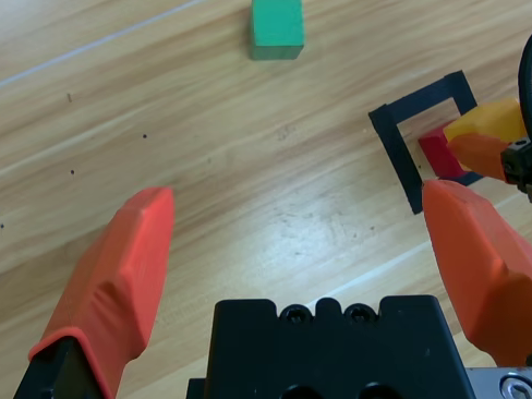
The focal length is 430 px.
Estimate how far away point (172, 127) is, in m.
0.37
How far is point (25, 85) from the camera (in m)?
0.36
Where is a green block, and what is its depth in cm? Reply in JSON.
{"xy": [277, 16], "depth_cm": 34.2}
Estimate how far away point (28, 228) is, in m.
0.35
